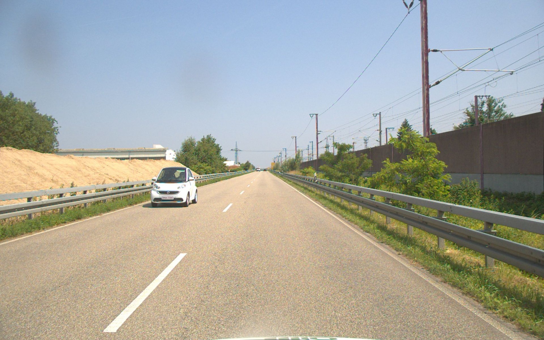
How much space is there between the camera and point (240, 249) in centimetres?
870

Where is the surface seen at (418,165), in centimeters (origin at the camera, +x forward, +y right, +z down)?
(1823, 565, -6)

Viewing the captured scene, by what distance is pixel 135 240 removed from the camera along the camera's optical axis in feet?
32.1

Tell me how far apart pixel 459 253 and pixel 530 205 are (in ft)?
32.5

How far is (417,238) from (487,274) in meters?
3.95

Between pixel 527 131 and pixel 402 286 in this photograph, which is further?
pixel 527 131

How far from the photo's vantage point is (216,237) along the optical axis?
10148mm

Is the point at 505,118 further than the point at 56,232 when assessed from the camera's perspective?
Yes

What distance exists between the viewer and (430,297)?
5.57m

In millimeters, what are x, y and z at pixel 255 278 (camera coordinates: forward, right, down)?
(6417, -287, 1484)

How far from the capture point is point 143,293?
18.2 feet

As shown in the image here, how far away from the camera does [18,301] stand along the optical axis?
5.30 meters

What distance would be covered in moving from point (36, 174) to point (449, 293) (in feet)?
66.0

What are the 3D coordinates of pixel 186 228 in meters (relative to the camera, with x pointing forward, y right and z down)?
(11.67, -2.28, 1.48)

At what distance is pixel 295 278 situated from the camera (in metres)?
6.49

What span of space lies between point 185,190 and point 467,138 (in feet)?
46.7

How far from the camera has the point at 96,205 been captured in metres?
15.6

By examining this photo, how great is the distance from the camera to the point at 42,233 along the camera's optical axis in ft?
36.1

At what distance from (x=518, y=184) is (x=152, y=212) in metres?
14.4

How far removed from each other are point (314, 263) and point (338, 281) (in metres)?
1.26

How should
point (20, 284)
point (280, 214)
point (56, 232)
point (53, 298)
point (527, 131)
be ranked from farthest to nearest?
point (527, 131), point (280, 214), point (56, 232), point (20, 284), point (53, 298)

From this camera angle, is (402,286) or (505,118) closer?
(402,286)

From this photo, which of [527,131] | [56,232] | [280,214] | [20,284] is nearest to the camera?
[20,284]
